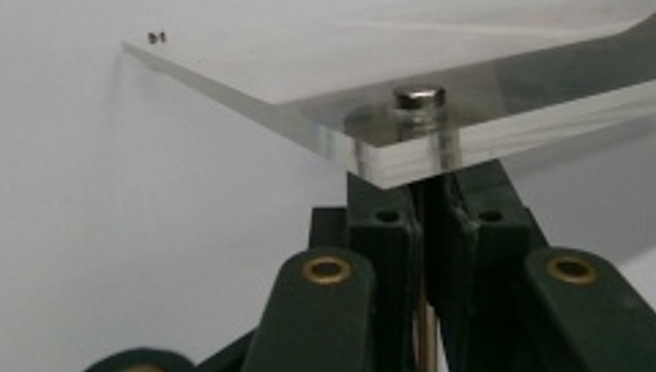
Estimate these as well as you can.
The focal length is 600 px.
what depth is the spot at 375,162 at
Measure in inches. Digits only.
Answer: 3.3
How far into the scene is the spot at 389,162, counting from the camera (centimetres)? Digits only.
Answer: 8.3
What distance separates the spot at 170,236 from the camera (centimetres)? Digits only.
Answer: 20.8
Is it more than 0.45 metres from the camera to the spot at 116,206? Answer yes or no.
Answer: No.
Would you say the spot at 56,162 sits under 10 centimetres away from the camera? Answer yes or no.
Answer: No.
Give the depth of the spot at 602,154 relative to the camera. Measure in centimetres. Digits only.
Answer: 26.2
